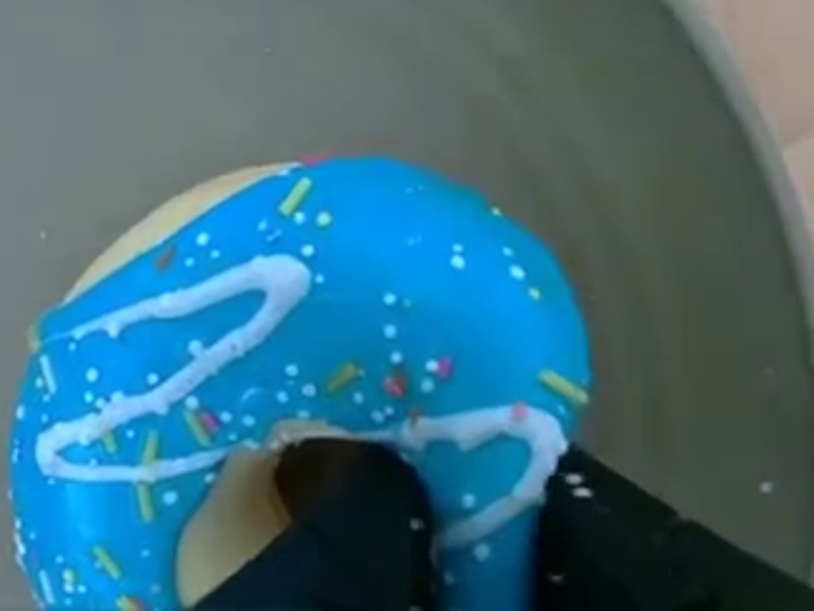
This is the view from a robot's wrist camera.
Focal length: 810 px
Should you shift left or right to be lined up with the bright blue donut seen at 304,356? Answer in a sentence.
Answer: The bright blue donut seen at 304,356 is positioned to the gripper's left.
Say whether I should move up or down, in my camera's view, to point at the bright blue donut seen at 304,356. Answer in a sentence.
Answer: For the fingers to point right at the bright blue donut seen at 304,356, the wrist-cam view says move up.
